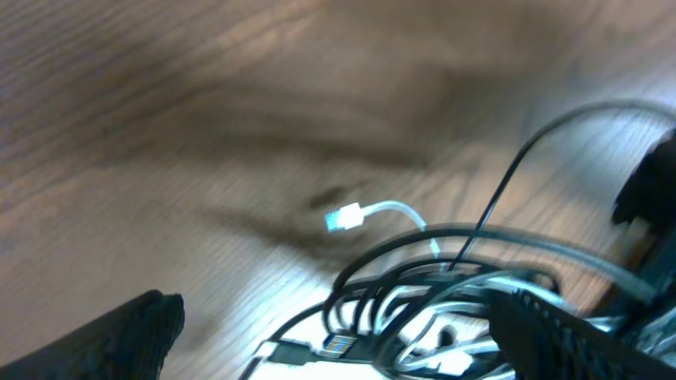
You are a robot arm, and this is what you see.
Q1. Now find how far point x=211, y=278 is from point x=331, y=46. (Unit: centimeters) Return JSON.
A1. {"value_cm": 20.2}

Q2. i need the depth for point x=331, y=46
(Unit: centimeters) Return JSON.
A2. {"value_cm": 27.9}

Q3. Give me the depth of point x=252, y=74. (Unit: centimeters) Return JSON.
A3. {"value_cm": 26.3}

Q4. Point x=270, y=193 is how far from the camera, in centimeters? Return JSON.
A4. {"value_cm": 26.1}

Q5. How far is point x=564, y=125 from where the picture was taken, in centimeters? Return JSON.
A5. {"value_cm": 33.5}

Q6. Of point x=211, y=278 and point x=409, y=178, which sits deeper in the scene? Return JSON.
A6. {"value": "point x=409, y=178"}

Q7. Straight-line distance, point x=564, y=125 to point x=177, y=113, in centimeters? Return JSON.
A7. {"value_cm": 35.0}

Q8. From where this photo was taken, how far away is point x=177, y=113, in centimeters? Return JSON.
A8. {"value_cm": 24.8}

